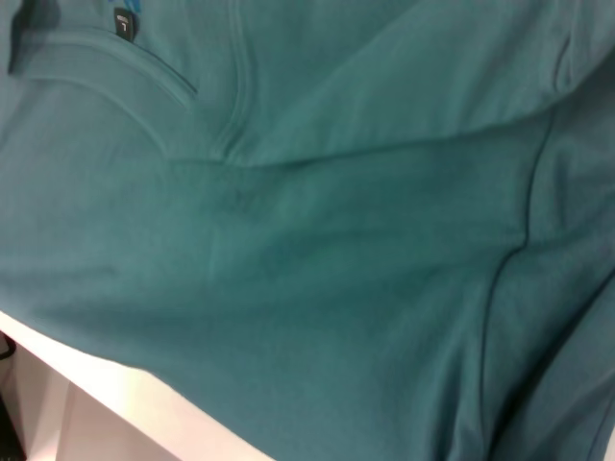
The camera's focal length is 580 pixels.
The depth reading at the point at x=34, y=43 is 36.8cm.
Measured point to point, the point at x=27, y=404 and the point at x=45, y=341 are 59.3cm apart.
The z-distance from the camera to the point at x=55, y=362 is 37.1cm.
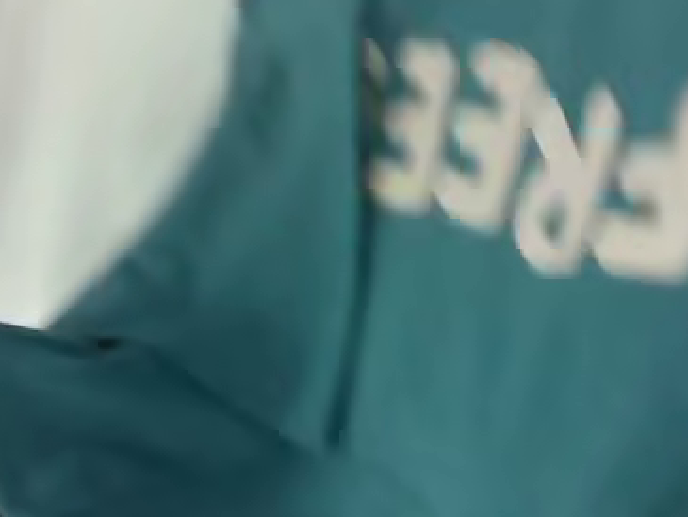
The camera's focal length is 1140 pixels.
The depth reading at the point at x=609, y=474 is 29.8cm.
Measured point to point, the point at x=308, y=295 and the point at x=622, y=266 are 14.5cm apart.
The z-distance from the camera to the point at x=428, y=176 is 38.2cm.
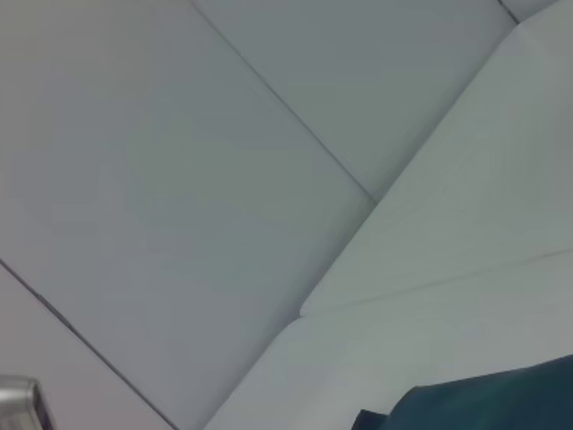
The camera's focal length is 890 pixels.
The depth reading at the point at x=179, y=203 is 106.3cm.
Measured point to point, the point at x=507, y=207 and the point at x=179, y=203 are 40.5cm apart.
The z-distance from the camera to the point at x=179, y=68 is 109.7cm.
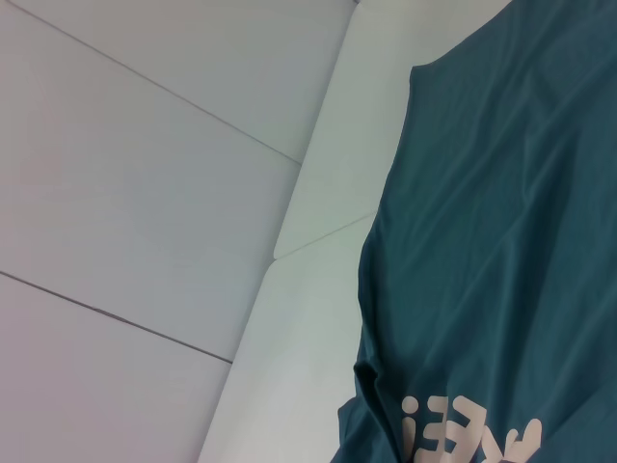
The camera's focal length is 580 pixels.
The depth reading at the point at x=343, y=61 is 117.7cm.
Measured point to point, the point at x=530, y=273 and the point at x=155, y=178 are 72.4cm apart.
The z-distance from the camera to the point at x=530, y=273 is 42.5cm.
